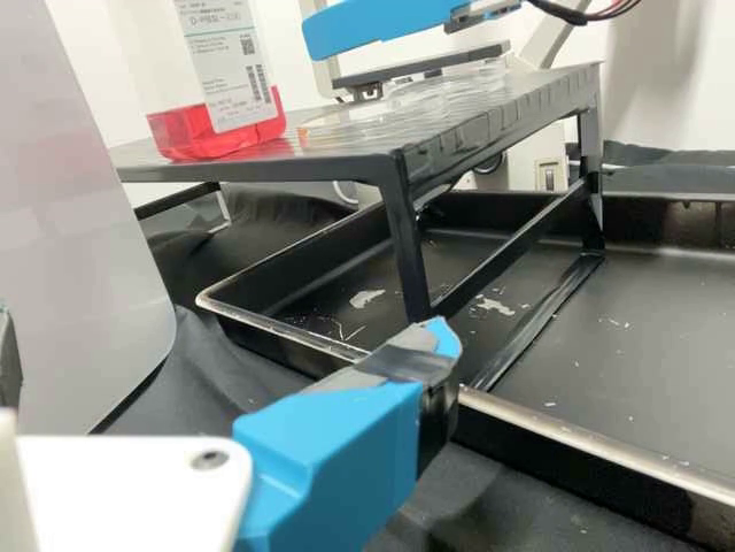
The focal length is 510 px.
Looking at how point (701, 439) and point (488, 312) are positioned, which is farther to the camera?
point (488, 312)

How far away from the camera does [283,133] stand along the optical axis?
1.176ft

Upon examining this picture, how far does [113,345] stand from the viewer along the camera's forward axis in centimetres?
34.6

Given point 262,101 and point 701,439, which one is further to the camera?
point 262,101

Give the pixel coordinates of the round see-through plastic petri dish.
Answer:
[391, 106]

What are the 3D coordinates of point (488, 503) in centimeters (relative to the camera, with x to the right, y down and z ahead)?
(5.4, 9.9, 22.8)

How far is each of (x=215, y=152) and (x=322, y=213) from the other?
13.38 inches

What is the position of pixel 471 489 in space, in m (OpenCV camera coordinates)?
(0.048, 0.096, 0.236)

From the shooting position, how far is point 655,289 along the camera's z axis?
35.8cm

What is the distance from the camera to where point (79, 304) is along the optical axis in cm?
32.4

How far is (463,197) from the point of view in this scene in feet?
1.70

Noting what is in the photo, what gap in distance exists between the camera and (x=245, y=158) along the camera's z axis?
0.972 ft

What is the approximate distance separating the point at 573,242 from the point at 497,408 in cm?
27.1

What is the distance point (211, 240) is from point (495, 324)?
450mm

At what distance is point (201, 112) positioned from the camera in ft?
1.03

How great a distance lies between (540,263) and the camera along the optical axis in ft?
1.40

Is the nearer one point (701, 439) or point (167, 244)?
point (701, 439)

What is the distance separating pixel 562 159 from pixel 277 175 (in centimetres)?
38.1
